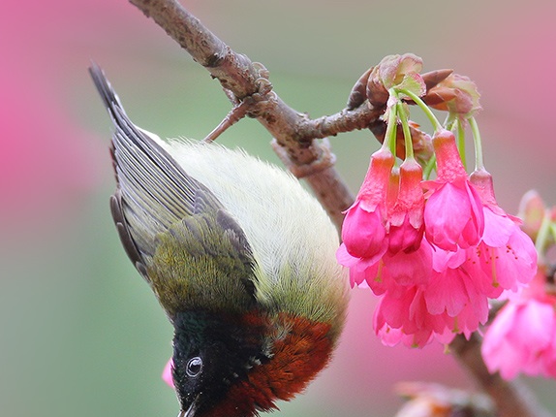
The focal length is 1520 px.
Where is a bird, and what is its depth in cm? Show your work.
Pixel: (227, 270)
Opposite edges: (99, 67), (283, 400)
Span in the image = √((283 - 99)² + (400 - 67)²) = 380 px
Actual span ≈ 7.9 cm
Distance from the camera = focal length × actual span / span in the image = 1520 × 7.9 / 380 = 31.6 cm
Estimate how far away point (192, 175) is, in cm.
33.3
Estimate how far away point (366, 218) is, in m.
0.235
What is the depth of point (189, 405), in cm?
30.4
